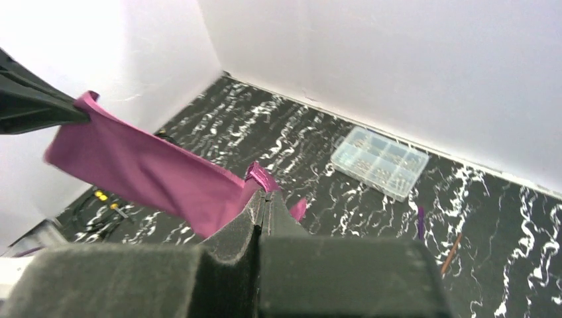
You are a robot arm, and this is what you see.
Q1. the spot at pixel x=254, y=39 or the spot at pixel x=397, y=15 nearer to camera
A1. the spot at pixel x=397, y=15

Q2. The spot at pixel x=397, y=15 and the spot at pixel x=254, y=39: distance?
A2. 44.4cm

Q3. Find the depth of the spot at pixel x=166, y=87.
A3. 92.7cm

